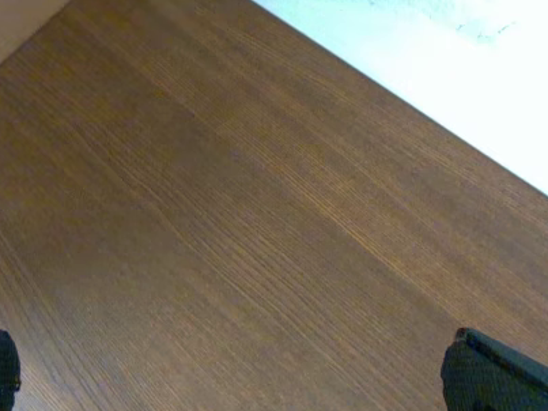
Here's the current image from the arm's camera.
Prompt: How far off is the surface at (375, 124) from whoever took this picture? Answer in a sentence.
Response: The surface at (375, 124) appears at a camera distance of 0.459 m.

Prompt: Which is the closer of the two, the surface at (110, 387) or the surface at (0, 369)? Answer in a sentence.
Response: Measured from the camera, the closer of the surface at (110, 387) and the surface at (0, 369) is the surface at (0, 369).

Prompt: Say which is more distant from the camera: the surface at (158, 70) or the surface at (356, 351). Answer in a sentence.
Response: Looking at the surface at (158, 70) and the surface at (356, 351), the one further back is the surface at (158, 70).

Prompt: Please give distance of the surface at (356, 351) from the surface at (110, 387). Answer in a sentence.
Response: Measured point to point, the surface at (356, 351) and the surface at (110, 387) are 0.221 m apart.

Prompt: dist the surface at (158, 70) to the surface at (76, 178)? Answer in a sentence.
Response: The 3D distance between the surface at (158, 70) and the surface at (76, 178) comes to 0.149 m.

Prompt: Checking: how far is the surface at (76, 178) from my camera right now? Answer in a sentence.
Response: The distance from the camera to the surface at (76, 178) is 0.442 m.

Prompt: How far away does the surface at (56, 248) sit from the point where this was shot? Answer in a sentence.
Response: Measured from the camera, the surface at (56, 248) is 0.422 m away.

